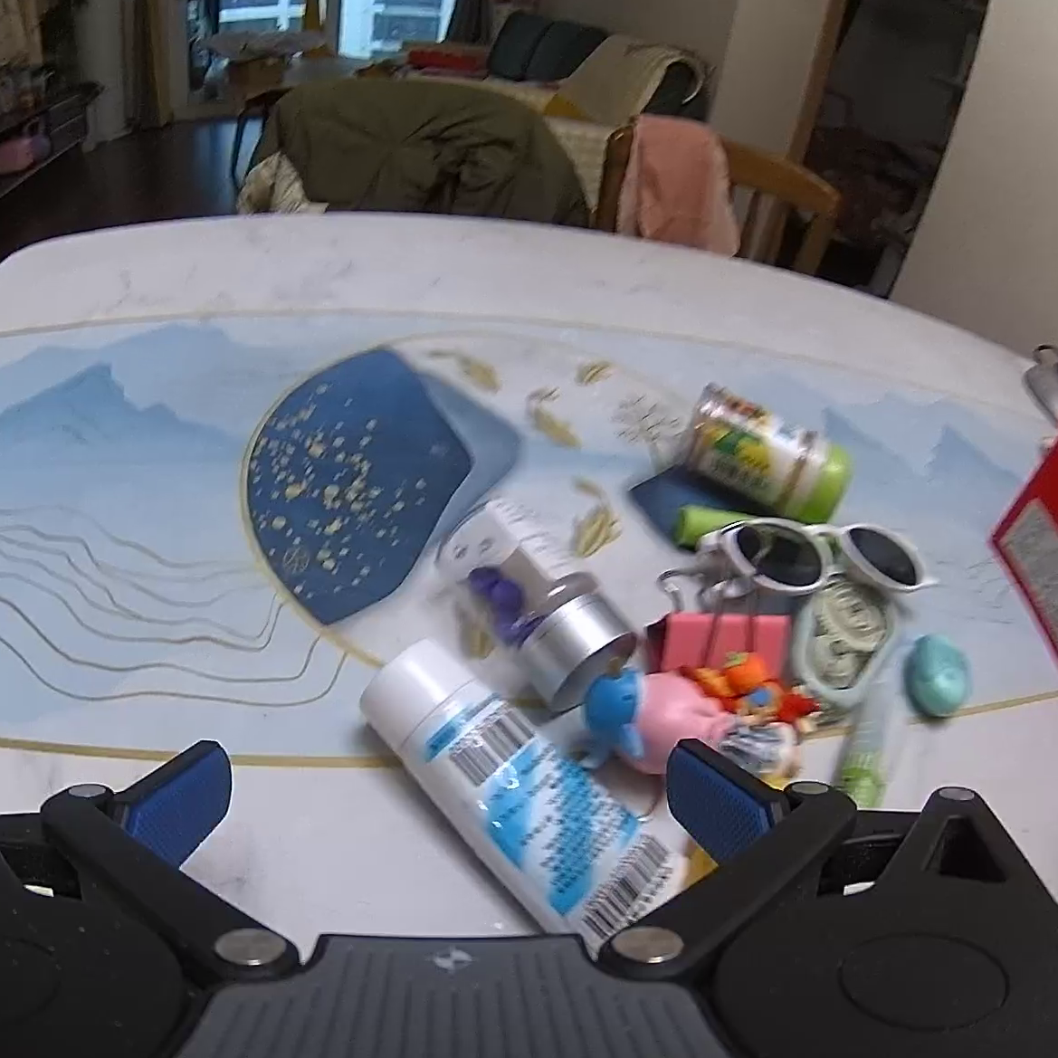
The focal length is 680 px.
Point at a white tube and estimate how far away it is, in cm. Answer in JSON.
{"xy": [580, 862], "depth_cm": 16.9}
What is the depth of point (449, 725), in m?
0.187
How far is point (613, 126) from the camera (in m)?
1.693
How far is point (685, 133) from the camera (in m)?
0.871
